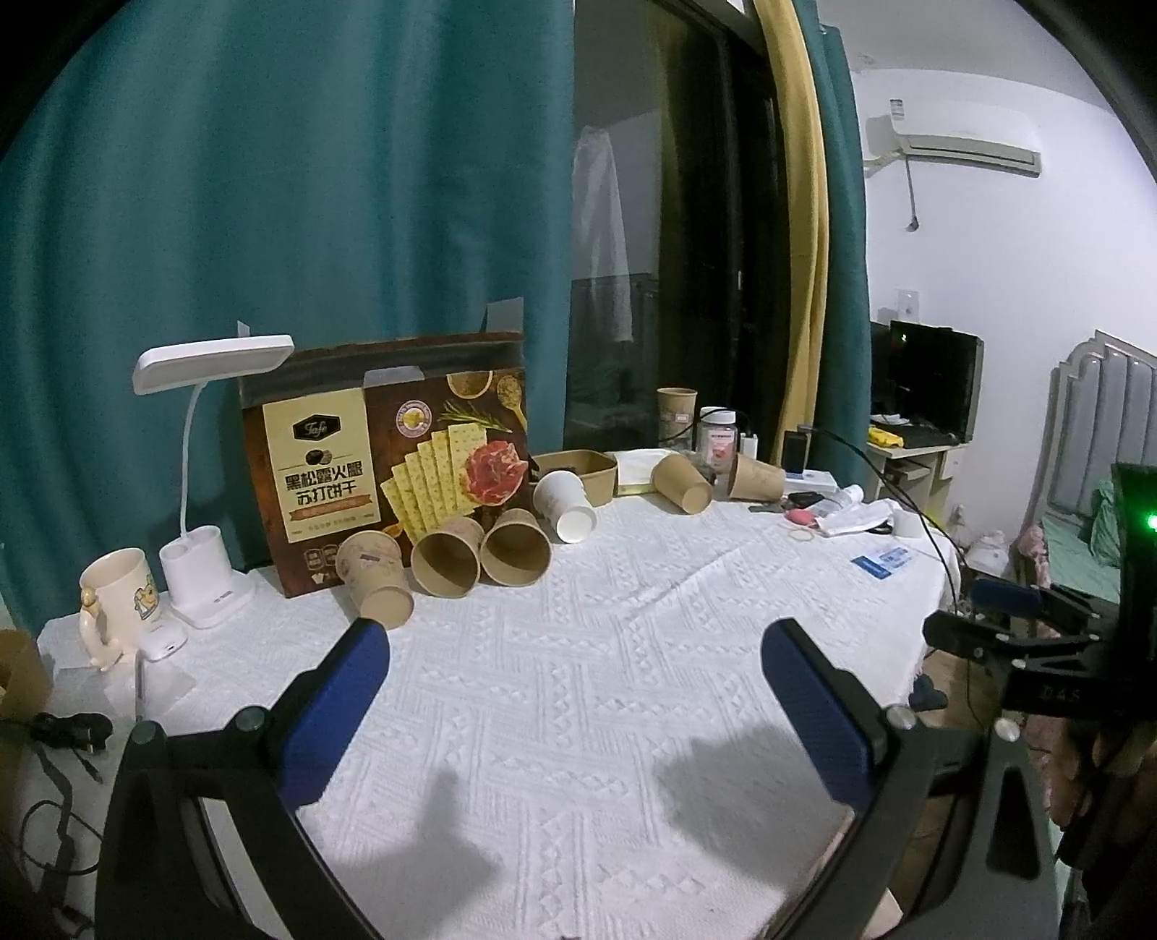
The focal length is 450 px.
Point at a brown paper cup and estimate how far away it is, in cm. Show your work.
Pixel: (515, 549)
Endpoints: (489, 530), (545, 570)
Apparent size = sqrt((545 - 489)**2 + (570 - 530)**2) = 69 px
Physical size ~ 8.0 cm
Distance = focal length * physical size / apparent size = 450 * 8.0 / 69 = 52.2 cm
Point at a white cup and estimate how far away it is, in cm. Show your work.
Pixel: (560, 494)
Endpoints: (544, 477), (590, 532)
Apparent size = sqrt((590 - 544)**2 + (532 - 477)**2) = 72 px
Physical size ~ 9.8 cm
Distance = focal length * physical size / apparent size = 450 * 9.8 / 72 = 61.2 cm
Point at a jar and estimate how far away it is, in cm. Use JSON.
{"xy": [716, 439], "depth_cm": 76.9}
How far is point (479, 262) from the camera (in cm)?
55.2
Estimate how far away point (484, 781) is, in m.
0.244
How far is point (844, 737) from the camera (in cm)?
6.4
